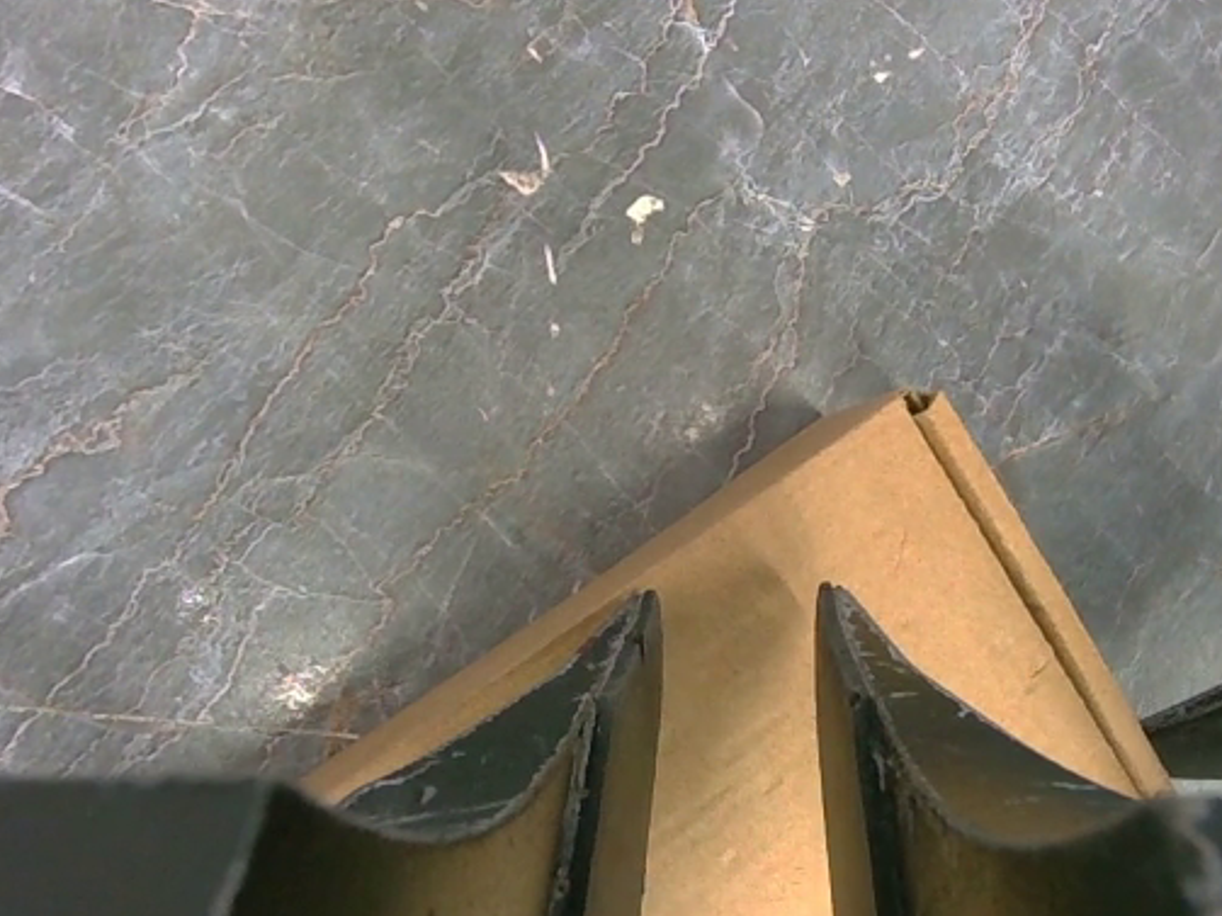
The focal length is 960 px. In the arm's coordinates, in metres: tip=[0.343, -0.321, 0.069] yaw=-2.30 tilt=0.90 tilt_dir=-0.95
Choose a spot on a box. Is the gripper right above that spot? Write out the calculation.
Box: at (883, 501)
Going straight down, the gripper lands at: (721, 609)
Gap right in the picture: about 0.029 m
Gap up in the picture: about 0.018 m
Picture right, in the arm's axes = (cos(yaw), sin(yaw)) = (cos(-2.30), sin(-2.30)) = (-0.666, -0.746)
Picture up, in the arm's axes = (-sin(yaw), cos(yaw)) = (0.746, -0.666)
Move = gap right * picture right + gap up * picture up = 0.029 * (-0.666, -0.746) + 0.018 * (0.746, -0.666) = (-0.006, -0.034) m
New position = tip + move = (0.343, -0.321) + (-0.006, -0.034) = (0.337, -0.355) m
Distance to move = sqrt((-0.006)^2 + (-0.034)^2) = 0.035 m
Lined up (within 0.02 m)? 0.035 >= 0.02, so no
